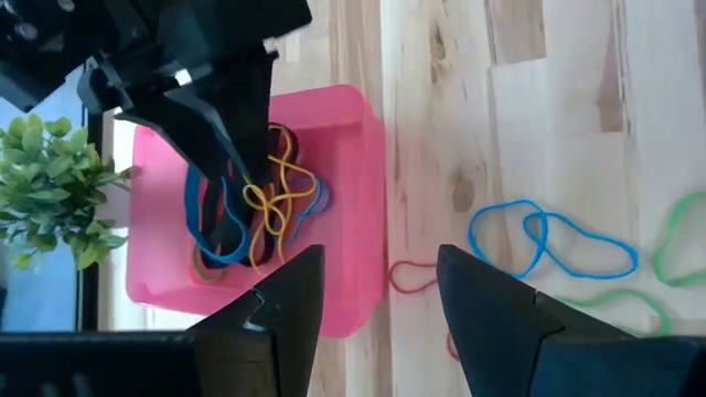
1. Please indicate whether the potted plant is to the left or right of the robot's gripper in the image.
left
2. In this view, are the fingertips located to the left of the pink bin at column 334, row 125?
nope
